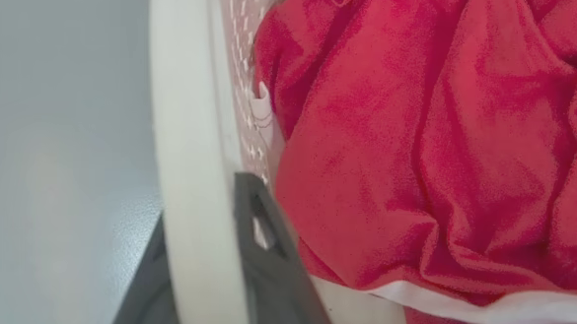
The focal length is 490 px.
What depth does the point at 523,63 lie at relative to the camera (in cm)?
16.2

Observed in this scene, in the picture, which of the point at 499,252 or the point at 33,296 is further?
the point at 33,296

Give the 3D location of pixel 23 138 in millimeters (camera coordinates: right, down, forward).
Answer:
(-212, -18, 362)

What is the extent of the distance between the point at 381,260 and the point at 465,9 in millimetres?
89

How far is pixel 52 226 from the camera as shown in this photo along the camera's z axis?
34.8 cm

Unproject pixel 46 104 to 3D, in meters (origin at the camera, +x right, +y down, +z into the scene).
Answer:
(-0.196, -0.046, 0.366)

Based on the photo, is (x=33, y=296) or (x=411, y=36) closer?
(x=411, y=36)

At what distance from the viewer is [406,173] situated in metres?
0.172

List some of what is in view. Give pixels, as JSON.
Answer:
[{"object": "white handle", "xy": [180, 90]}]

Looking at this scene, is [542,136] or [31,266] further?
[31,266]

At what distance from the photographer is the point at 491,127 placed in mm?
164

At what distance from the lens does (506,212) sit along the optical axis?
167 millimetres

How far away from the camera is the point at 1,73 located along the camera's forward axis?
364 millimetres

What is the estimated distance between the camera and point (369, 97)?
0.553ft

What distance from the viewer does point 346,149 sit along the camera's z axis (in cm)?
16.8

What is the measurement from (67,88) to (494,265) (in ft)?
1.091

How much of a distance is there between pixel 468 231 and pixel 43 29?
0.356 metres
